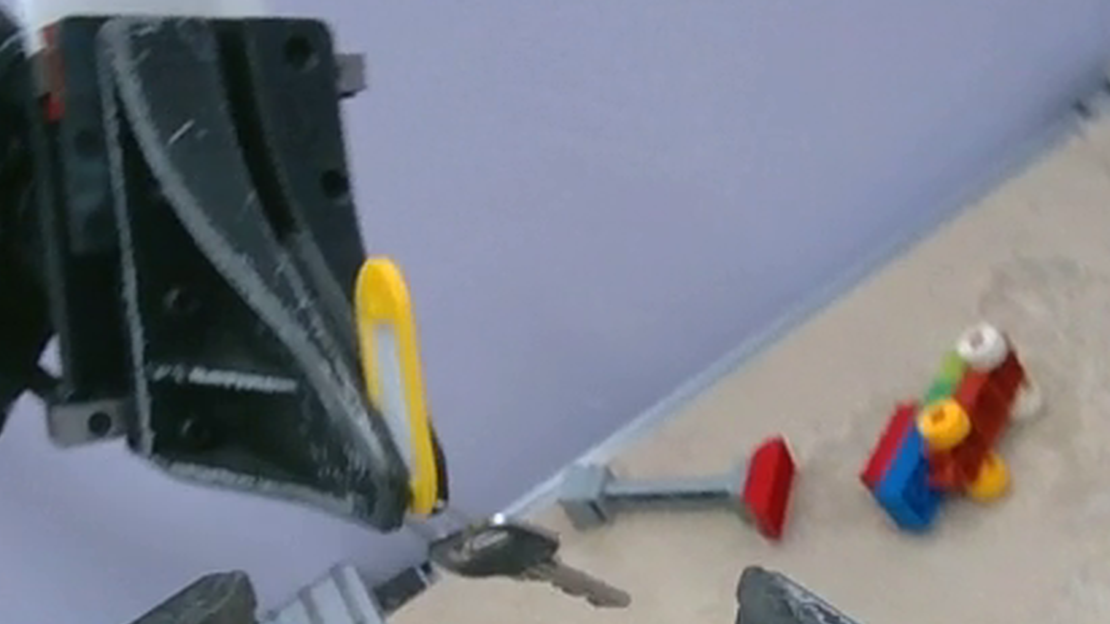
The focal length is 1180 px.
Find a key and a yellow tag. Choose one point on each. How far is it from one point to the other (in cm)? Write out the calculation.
Key: at (503, 547), depth ≈ 23.8 cm
Yellow tag: at (384, 295), depth ≈ 21.8 cm
Gap across the image ≈ 5.3 cm
Depth gap = 23.8 - 21.8 = 2.0 cm
Total distance = √(gap across the image² + depth gap²) = √(5.3² + 2.0²) = 5.7 cm
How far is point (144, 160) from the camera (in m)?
0.26
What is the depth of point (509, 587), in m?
0.84
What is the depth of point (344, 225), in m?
0.26
